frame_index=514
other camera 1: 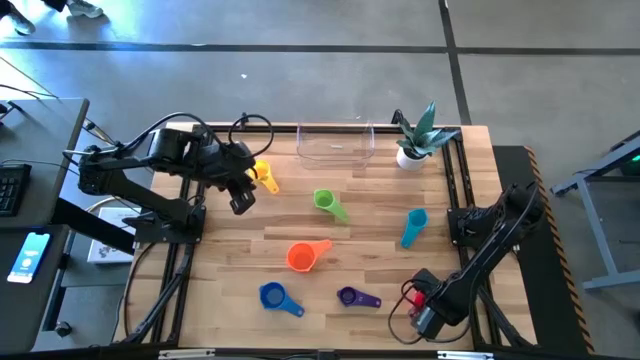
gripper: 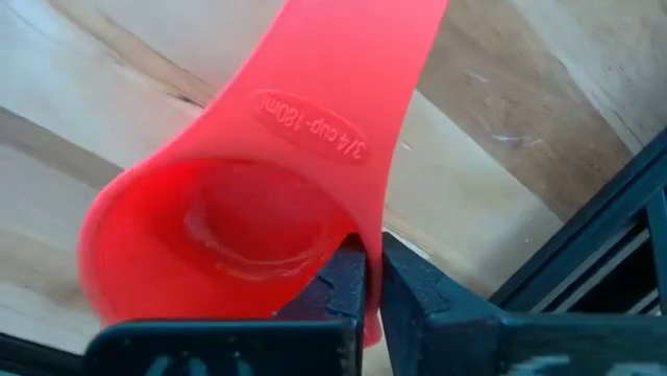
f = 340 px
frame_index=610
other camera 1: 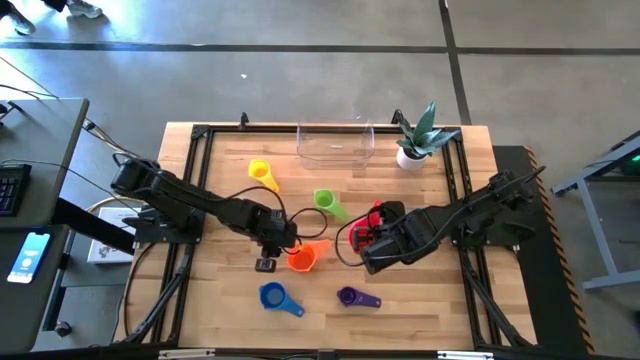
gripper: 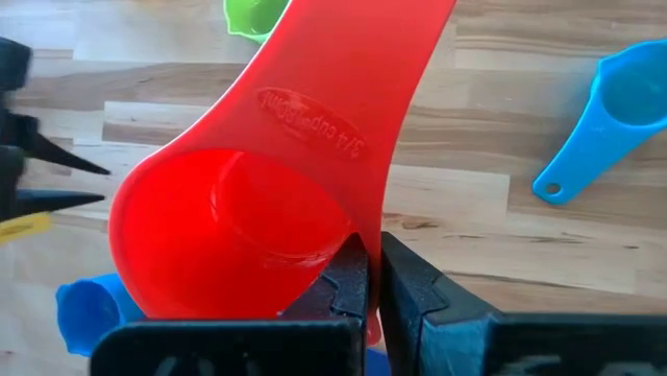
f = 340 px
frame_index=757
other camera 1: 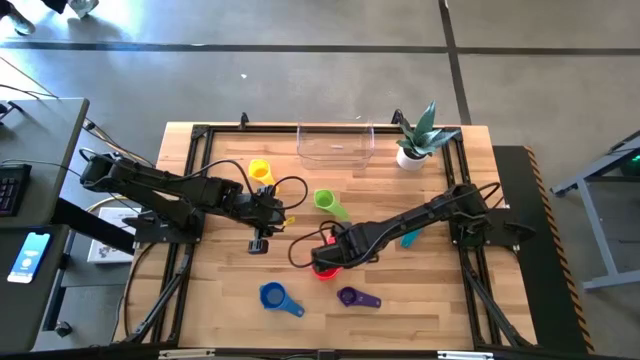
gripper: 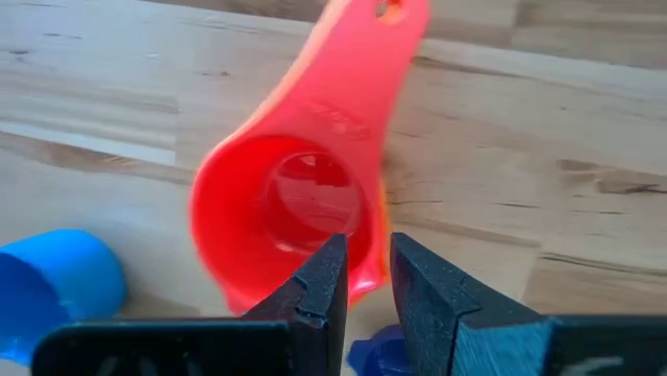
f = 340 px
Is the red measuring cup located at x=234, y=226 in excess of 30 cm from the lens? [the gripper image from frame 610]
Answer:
nope
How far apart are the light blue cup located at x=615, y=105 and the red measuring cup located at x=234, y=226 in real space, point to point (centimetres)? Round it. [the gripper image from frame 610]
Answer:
28
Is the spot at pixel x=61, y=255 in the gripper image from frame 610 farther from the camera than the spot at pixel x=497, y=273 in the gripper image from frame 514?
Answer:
yep
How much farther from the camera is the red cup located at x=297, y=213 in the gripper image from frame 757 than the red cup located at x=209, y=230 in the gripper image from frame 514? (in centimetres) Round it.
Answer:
5
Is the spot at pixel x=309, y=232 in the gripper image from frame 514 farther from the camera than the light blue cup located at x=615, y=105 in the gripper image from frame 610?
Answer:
nope
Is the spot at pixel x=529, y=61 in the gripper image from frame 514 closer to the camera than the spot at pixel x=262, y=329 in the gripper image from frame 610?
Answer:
nope
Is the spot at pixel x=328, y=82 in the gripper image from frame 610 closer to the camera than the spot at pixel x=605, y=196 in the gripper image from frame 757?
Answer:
yep
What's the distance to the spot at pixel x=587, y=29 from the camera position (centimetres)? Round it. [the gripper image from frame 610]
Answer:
27
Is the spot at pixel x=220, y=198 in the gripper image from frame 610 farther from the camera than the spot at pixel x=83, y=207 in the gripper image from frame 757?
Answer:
nope
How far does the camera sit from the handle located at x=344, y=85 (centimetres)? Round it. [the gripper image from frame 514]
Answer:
8
